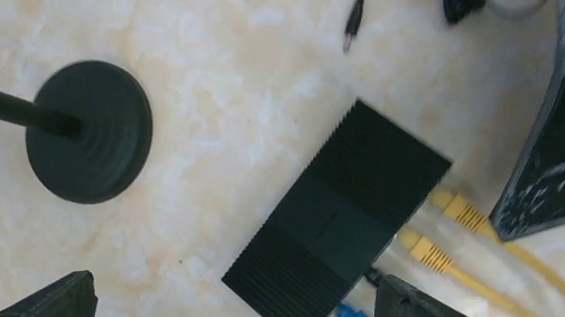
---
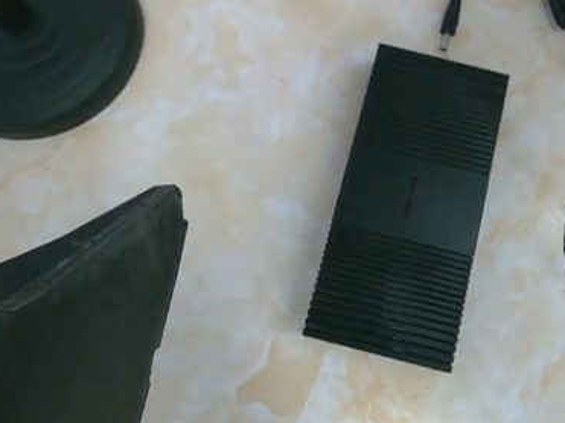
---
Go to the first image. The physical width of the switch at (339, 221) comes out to 65 mm.
